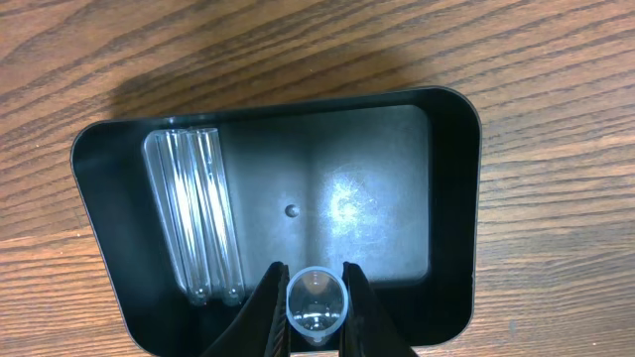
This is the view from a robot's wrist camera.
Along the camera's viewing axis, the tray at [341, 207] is 190 mm out.
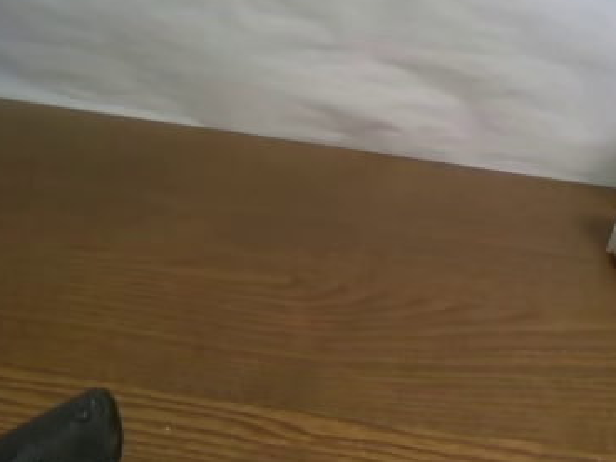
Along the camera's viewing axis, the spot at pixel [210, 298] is 391 mm out.
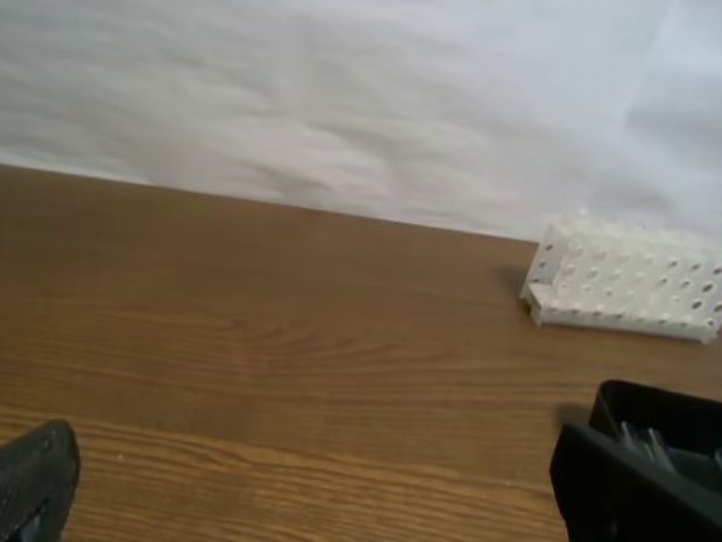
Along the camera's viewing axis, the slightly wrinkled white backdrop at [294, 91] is 550 mm out.
